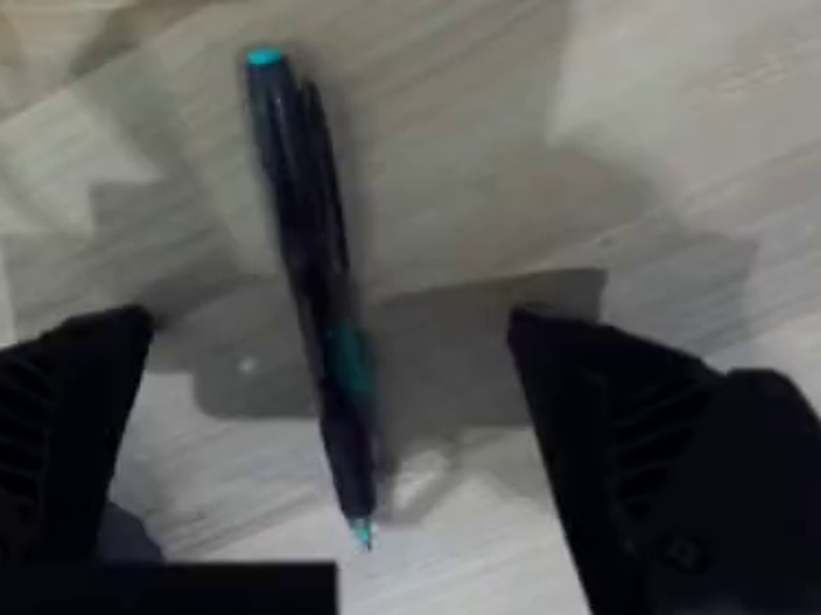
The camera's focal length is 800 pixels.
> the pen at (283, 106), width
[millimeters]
14 millimeters
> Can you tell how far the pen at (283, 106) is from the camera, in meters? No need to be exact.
0.17 meters
